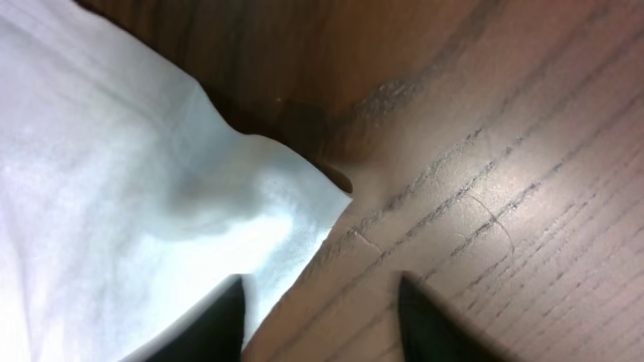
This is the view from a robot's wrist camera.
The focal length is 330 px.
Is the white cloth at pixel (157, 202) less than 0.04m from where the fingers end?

No.

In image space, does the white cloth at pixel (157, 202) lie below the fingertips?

No.

